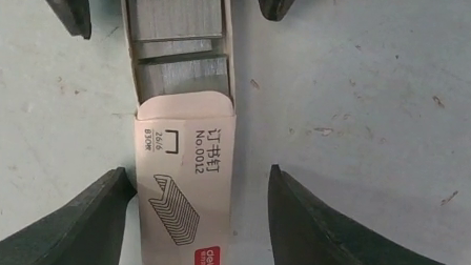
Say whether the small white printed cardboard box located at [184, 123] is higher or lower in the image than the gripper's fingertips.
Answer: Higher.
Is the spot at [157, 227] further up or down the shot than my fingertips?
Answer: Down.
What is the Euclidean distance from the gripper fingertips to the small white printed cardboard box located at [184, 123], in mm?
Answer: 30 millimeters.
